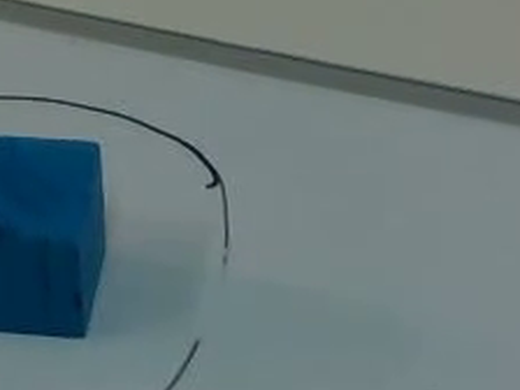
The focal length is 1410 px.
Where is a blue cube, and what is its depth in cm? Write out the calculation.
Position in the image: (19, 224)
Opposite edges: (13, 330), (24, 138)
Size in pixels = sqrt((24 - 13)**2 + (330 - 138)**2) = 192 px
True size ~ 6.7 cm
Depth = focal length * true size / size in pixels = 1410 * 6.7 / 192 = 49.2 cm
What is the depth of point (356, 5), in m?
0.640
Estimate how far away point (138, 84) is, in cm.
59.4
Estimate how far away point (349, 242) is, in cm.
52.9
